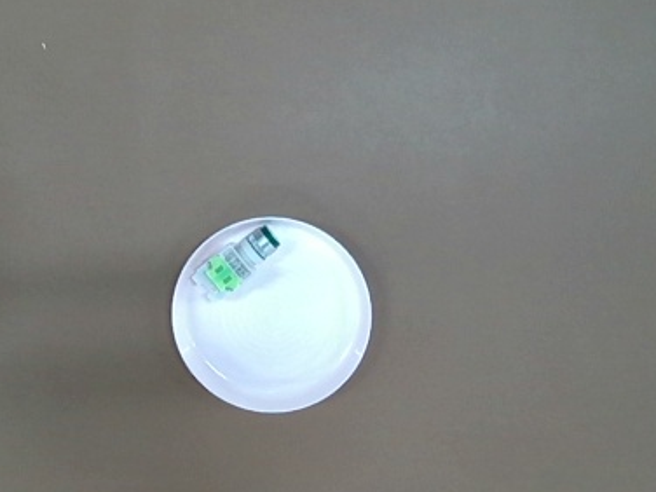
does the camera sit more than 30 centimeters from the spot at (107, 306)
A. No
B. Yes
B
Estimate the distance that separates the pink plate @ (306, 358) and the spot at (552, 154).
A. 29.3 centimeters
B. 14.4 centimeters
A
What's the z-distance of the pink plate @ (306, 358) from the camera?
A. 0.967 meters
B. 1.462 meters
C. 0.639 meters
C
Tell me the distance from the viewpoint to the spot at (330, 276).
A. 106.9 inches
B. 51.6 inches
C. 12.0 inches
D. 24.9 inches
D
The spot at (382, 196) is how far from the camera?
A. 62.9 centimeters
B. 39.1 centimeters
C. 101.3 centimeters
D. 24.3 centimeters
A
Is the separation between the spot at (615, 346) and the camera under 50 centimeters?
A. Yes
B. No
B
